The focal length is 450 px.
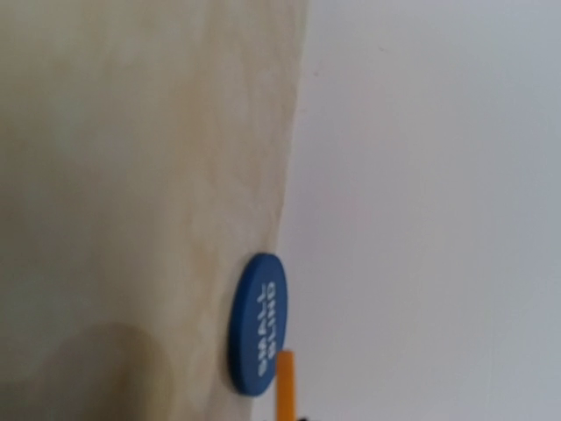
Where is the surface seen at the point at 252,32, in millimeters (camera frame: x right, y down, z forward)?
(-7, -55, 132)

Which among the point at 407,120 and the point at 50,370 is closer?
the point at 50,370

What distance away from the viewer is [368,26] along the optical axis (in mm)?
223

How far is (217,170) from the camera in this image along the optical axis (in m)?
0.115

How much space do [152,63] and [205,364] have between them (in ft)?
0.244

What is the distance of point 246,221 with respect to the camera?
136mm

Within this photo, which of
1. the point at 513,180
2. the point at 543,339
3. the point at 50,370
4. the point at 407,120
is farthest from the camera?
the point at 407,120

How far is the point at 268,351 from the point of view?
150 mm

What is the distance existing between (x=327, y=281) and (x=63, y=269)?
13.3 centimetres

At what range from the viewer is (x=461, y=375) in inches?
6.25

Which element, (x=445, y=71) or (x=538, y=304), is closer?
(x=538, y=304)

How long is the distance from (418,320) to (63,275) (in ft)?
0.468

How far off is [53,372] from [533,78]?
0.218m

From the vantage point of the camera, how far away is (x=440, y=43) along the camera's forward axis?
20.8cm

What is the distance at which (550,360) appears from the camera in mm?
151

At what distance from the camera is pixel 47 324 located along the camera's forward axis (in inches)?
2.37

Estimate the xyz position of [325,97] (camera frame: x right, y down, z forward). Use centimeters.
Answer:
(2.4, -5.5, 21.3)

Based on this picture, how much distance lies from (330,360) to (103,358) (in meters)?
0.117

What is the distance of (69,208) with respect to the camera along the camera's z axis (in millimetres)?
64

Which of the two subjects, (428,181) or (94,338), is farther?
(428,181)

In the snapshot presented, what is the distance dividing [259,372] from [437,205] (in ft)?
0.332

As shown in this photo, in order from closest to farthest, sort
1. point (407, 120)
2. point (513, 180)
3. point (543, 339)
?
point (543, 339) < point (513, 180) < point (407, 120)

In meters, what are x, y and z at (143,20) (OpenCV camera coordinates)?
(-0.025, -0.036, 0.078)
